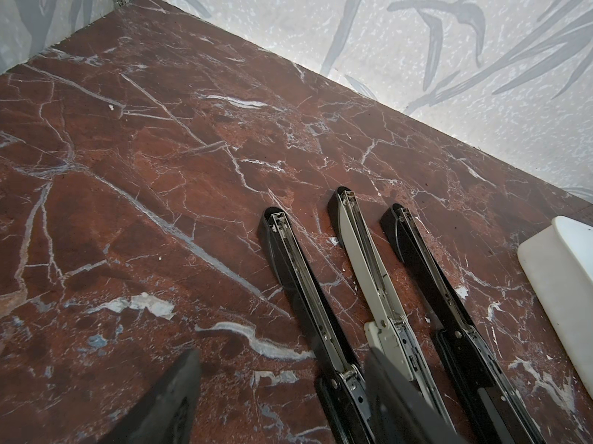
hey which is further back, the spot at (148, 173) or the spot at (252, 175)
the spot at (252, 175)
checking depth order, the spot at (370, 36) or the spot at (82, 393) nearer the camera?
the spot at (82, 393)
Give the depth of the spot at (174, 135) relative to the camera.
~27.5 centimeters
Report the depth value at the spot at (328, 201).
~31.4 centimeters
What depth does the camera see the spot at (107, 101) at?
~26.4 centimeters
